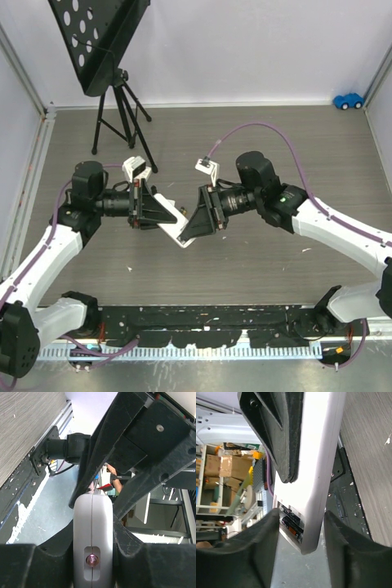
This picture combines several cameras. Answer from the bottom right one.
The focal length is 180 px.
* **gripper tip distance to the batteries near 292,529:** 21 mm
